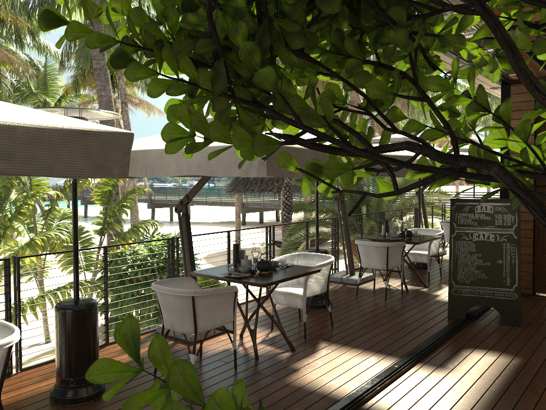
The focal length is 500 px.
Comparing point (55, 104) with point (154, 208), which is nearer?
point (55, 104)

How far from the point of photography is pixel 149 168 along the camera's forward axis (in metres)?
3.90

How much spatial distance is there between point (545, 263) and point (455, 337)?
2618mm

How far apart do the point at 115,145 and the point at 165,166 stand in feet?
4.79

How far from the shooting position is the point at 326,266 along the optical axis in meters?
5.32

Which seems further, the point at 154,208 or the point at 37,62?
the point at 154,208

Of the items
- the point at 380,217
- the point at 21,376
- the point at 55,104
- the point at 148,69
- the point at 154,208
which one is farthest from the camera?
the point at 154,208

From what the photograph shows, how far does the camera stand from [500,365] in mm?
4383

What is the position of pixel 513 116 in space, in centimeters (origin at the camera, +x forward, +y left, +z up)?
(690, -335, 123)

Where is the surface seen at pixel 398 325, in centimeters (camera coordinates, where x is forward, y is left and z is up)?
(556, -140, -134)

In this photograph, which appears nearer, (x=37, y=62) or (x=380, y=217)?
(x=380, y=217)

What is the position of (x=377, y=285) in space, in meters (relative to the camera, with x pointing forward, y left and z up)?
(7.61, -1.59, -1.23)

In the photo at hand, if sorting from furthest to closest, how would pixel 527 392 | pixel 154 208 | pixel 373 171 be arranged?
pixel 154 208 > pixel 527 392 > pixel 373 171

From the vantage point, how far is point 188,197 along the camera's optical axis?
5.36m

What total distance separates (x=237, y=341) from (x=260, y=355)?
1.53 ft

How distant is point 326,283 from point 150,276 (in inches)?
255

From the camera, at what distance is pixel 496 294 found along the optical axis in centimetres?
563

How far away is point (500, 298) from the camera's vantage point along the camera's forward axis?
5606 millimetres

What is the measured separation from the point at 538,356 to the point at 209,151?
11.7ft

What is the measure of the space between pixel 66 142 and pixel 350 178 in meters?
1.96

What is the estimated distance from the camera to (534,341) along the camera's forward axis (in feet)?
16.5

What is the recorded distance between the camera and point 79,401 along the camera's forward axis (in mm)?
3667

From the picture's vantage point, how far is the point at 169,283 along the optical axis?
4386 mm
